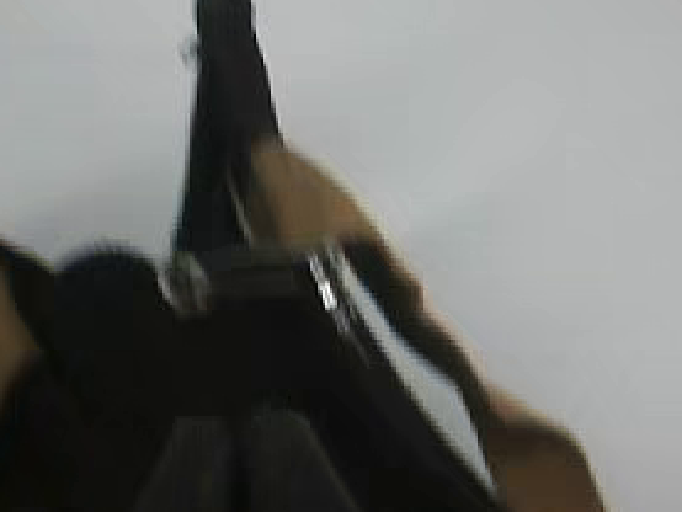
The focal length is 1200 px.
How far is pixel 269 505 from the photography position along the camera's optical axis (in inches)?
3.87

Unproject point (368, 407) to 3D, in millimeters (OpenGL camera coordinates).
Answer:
(4, -23, -182)

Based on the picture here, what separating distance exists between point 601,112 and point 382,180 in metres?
0.085

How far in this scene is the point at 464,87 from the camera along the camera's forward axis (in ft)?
1.446

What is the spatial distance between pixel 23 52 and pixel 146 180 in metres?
0.074

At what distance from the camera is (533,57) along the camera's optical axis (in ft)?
1.476

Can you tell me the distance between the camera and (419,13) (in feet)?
1.502

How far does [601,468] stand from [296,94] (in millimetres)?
167

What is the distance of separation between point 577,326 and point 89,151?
174mm

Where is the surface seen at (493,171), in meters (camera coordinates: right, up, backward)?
(0.052, 0.029, -0.422)

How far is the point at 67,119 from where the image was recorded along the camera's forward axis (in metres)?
0.422

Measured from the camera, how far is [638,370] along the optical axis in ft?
1.262

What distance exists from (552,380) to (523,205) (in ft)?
0.215

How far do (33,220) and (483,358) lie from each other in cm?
15.5

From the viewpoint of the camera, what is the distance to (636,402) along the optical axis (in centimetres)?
37.9

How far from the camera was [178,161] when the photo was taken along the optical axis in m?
0.415

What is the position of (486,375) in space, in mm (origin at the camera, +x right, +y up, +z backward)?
(45, -37, -380)

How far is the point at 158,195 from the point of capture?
407 millimetres
